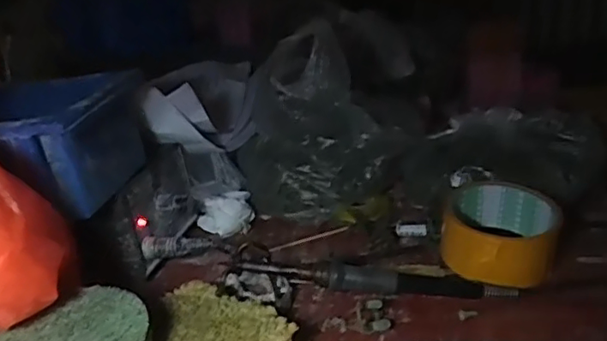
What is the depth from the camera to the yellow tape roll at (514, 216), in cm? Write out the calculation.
Edge pixels: (441, 234), (559, 234)
Physical span across the view ≈ 9.2 cm
Apparent span = 559 - 441 = 118 px
Focal length ≈ 590 px
Depth = focal length * physical span / apparent span = 590 * 9.2 / 118 = 46.0 cm
